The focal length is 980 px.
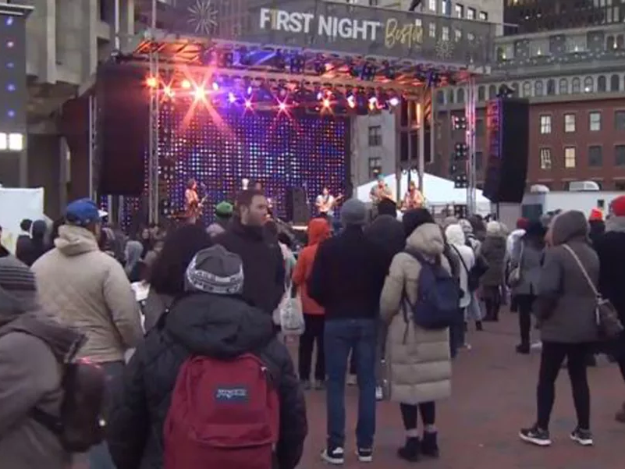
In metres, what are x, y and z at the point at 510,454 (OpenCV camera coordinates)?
(1.39, 1.55, 6.95)

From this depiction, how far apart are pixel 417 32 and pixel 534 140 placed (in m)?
49.3

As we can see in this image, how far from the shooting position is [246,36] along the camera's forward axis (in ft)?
65.1

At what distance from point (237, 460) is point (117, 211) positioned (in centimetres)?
2208

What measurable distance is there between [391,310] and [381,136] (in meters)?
44.8

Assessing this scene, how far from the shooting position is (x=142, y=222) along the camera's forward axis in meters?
24.0

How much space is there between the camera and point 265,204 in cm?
663

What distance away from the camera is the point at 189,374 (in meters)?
3.07

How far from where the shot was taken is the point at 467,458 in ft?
22.4

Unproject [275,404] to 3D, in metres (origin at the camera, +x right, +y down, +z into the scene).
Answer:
(-0.12, 0.55, 3.19)

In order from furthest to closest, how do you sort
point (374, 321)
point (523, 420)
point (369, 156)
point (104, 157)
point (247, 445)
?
point (369, 156) → point (104, 157) → point (523, 420) → point (374, 321) → point (247, 445)

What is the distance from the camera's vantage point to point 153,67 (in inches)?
807

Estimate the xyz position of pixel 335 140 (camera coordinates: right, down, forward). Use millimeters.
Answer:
(640, -2680, 27817)

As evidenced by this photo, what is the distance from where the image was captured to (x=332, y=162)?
27767 mm

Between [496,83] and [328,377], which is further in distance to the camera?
[496,83]

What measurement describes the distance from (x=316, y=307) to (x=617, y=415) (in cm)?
275

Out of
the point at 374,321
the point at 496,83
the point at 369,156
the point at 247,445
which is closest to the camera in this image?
the point at 247,445

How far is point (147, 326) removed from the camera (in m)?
5.18

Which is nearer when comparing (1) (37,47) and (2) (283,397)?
(2) (283,397)

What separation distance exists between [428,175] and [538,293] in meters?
21.9

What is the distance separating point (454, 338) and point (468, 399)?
2.23m

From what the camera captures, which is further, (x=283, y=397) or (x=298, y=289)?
(x=298, y=289)

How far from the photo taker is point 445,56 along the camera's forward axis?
73.9 ft
